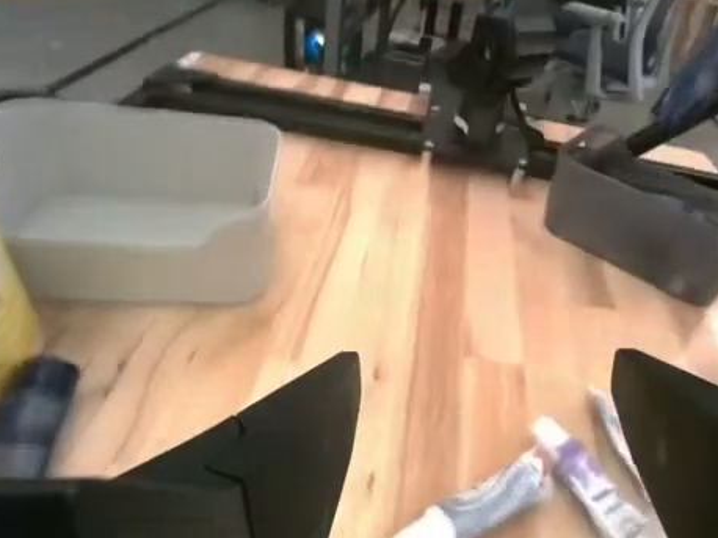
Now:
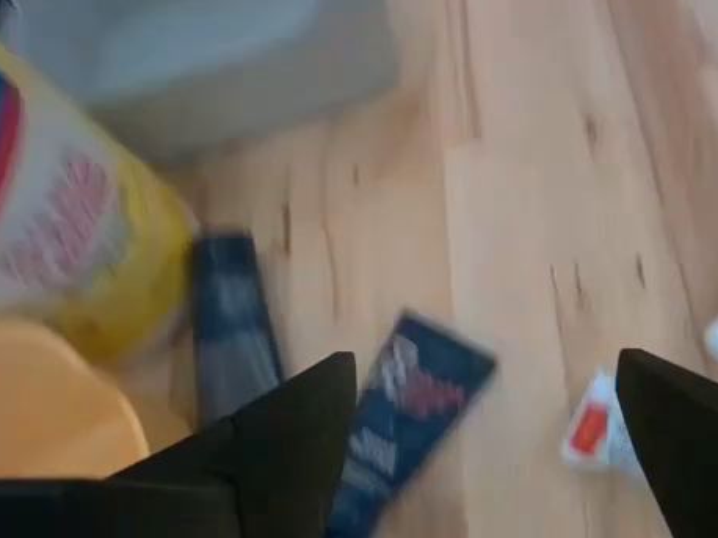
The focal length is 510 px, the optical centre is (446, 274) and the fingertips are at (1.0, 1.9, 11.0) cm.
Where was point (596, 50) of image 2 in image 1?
[401, 327]
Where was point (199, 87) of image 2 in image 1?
[102, 257]
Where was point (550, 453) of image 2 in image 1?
out of view
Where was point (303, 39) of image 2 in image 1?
[195, 253]
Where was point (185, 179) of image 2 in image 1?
[52, 316]
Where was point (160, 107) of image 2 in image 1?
[63, 259]
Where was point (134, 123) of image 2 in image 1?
[34, 262]
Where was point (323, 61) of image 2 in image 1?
[204, 271]
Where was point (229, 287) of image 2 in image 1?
[37, 405]
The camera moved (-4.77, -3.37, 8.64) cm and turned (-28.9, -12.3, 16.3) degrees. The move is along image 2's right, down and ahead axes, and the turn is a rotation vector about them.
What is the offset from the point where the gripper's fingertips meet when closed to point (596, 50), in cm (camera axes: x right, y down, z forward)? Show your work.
Match in image 1: (401, 327)
Lens distortion: small
Corrected for the turn = (401, 327) rotated by (28.9, 12.3, -16.3) degrees = (491, 55)
Shift in x = 491 - 596 = -105 px
Pixels from centre = 491 - 446 = 45 px
Depth = (focal length × move right - pixels from centre × move ahead) / shift = (510 × (-4.77) - 45 × 8.64) / (-105) = (-2432.7 - 388.8) / (-105) = -2821.5 / (-105) = 26.9 cm
Right of the camera = (x - centre x) × depth / focal length = (596 - 446) × 26.9 / 510 = 7.9 cm
Down from the camera = (y - centre y) × depth / focal length = (50 - 274) × 26.9 / 510 = -11.8 cm
From the fingertips = (right, down, depth) - fingertips = (7.9, -11.8, 26.9) - (1.0, 1.9, 11.0) = (6.9, -13.7, 15.9) cm
If I closed now, would that point be between the fingertips? no
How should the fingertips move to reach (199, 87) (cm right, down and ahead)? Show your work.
Match in image 1: (102, 257)
Lens distortion: small
Corrected for the turn = (102, 257) rotated by (28.9, 12.3, -16.3) degrees = (191, 81)
Shift in x = 191 - 199 = -8 px, too small to triangulate
Estimated depth ≈ 23.2 cm
Right of the camera ≈ -11.4 cm
Down from the camera ≈ -8.6 cm
From the fingertips = (right, down, depth) - fingertips = (-11.4, -8.6, 23.2) - (1.0, 1.9, 11.0) = (-12.4, -10.5, 12.2) cm
If I closed now, would that point be between the fingertips? no
